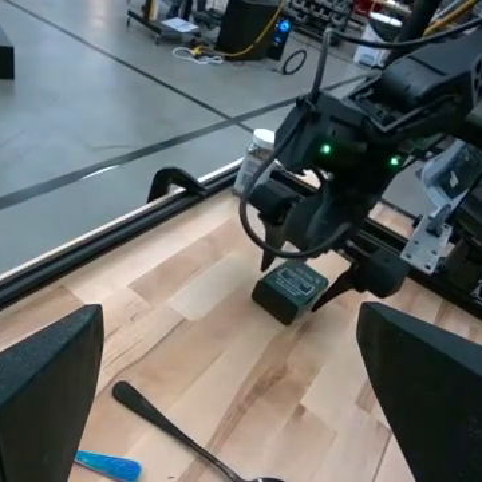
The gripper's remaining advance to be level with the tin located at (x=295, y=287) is fourteen inches.
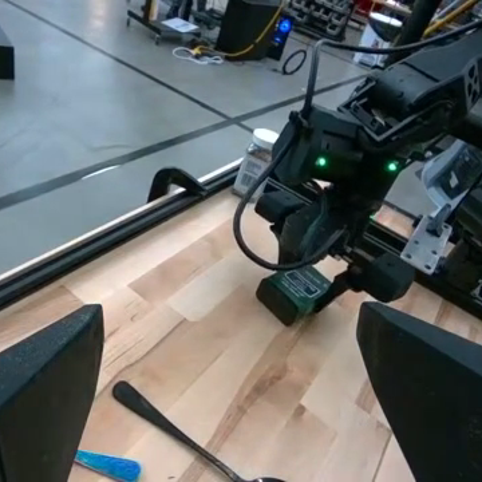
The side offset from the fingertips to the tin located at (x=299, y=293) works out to four inches to the right.
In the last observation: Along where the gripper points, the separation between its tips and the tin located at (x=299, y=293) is fourteen inches.
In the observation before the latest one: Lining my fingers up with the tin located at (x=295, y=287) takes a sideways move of four inches to the right.
